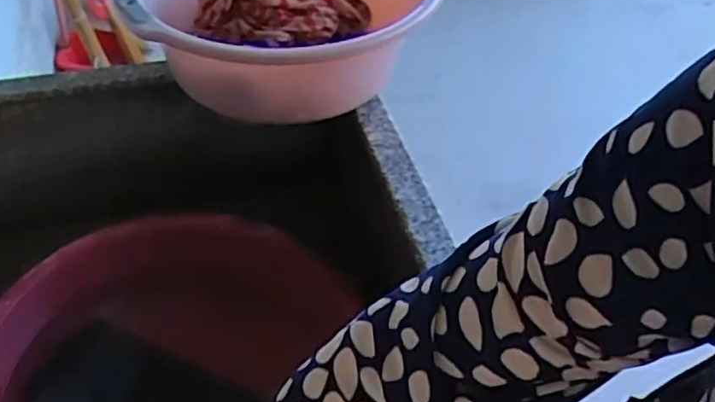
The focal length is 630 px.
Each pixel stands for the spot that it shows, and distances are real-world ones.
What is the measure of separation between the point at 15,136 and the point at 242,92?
0.311 meters

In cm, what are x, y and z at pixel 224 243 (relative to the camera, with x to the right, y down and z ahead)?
(-14.5, 4.6, 66.3)

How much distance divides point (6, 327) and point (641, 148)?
558 millimetres

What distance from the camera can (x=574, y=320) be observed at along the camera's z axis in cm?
24.7

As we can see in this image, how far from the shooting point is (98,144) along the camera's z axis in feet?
2.440

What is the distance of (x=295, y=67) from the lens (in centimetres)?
54.2

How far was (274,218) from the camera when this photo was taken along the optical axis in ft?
2.911

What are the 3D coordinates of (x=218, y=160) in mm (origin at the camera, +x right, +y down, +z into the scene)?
(-185, -54, 811)

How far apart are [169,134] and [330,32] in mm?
246

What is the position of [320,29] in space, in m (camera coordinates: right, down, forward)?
(-0.040, -0.175, 0.649)

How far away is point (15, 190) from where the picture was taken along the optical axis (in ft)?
2.448

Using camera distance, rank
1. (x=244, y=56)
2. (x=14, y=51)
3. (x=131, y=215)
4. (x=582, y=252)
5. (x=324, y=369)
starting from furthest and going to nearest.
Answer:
(x=14, y=51) → (x=131, y=215) → (x=244, y=56) → (x=324, y=369) → (x=582, y=252)

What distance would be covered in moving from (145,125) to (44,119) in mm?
115

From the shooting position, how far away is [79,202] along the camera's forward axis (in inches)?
31.40

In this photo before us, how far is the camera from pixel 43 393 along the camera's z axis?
1.835ft

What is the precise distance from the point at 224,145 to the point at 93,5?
125.4 centimetres

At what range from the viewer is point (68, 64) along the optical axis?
173.7cm

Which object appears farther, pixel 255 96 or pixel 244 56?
pixel 255 96

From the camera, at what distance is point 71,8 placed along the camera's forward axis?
5.180 feet

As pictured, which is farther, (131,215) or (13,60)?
(13,60)

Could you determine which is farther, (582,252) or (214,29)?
(214,29)

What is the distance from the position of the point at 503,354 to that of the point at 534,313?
0.081 feet

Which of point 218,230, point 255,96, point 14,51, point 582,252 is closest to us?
point 582,252
